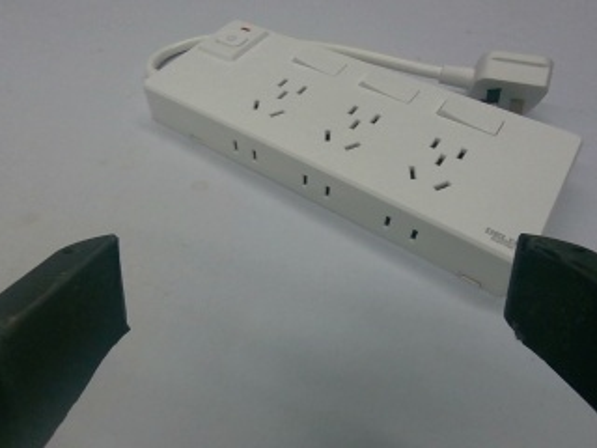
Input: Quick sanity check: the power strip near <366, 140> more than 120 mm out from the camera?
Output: Yep.
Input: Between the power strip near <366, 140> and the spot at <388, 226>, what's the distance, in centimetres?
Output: About 4.3 cm.
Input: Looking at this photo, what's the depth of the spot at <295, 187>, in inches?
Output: The camera is 8.0 in from the spot at <295, 187>.
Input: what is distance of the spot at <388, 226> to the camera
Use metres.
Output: Around 0.184 m.
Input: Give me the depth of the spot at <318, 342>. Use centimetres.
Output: The camera is 16.0 cm from the spot at <318, 342>.
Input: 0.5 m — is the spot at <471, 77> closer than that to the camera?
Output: Yep.
